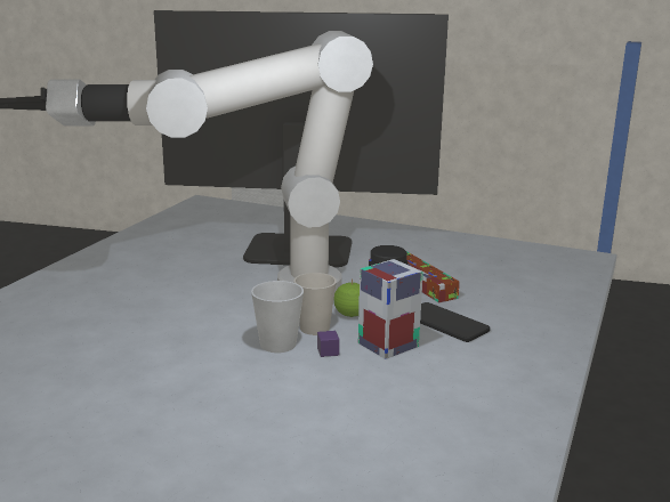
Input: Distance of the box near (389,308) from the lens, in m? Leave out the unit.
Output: 1.23
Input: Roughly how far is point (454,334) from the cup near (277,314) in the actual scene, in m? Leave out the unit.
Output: 0.31
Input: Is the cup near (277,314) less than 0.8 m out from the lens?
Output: No
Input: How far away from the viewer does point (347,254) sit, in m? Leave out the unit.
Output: 1.66
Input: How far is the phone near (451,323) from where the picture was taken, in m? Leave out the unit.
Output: 1.36
